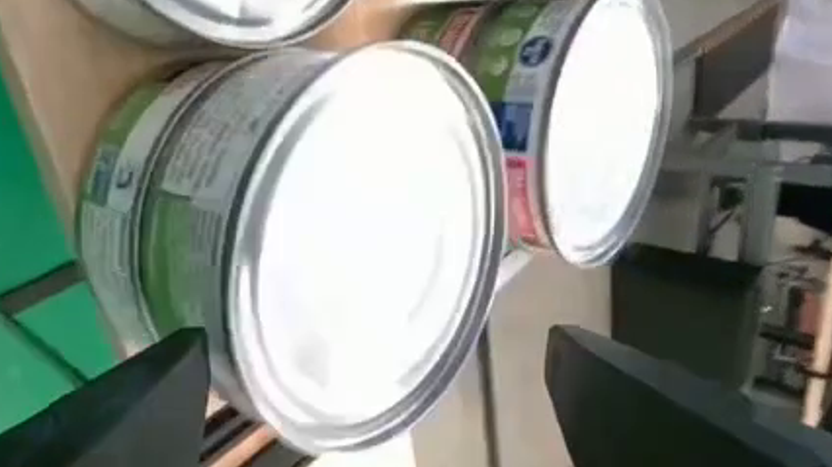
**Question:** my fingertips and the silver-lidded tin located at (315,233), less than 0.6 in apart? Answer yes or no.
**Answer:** no

